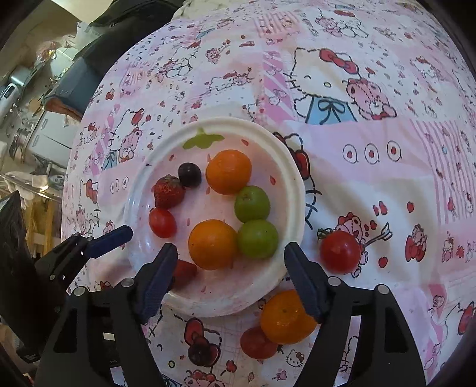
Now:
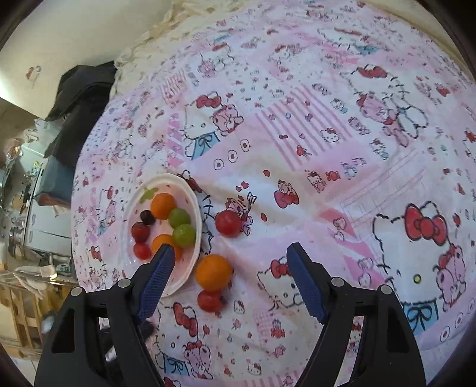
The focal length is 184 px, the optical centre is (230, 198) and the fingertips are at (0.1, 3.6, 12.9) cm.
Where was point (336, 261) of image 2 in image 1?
[421, 340]
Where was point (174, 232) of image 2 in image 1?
[243, 229]
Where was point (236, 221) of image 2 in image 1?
[355, 255]
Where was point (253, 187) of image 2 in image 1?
[392, 218]
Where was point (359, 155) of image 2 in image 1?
out of view
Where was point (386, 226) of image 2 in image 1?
out of view
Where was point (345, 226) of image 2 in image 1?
[439, 306]
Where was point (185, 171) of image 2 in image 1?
[294, 135]
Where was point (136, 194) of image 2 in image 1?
[181, 132]
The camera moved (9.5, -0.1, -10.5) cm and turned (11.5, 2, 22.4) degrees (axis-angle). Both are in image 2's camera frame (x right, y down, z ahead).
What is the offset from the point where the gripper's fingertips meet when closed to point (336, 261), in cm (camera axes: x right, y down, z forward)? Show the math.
In image 1: (421, 340)
Lens distortion: too large to triangulate
Depth by eye ≈ 13.5 cm
Right of the camera ≈ 9.3 cm
Down from the camera ≈ 5.5 cm
From the fingertips = (right, down, depth) - fingertips = (9.3, 5.5, 13.5) - (0.1, 3.6, 12.9) = (9.2, 1.9, 0.6) cm
Between the fingers? no
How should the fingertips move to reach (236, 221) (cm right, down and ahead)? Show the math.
In image 1: (355, 255)
Lens distortion: too large to triangulate
Depth by eye ≈ 20.6 cm
Right of the camera = (x - centre x) * depth / focal length = (236 - 230) * 20.6 / 184 = 0.7 cm
Down from the camera = (y - centre y) * depth / focal length = (221 - 198) * 20.6 / 184 = 2.6 cm
From the fingertips = (right, down, depth) - fingertips = (0.7, 2.6, 20.6) - (0.1, 3.6, 12.9) = (0.6, -1.0, 7.7) cm
Between the fingers? no
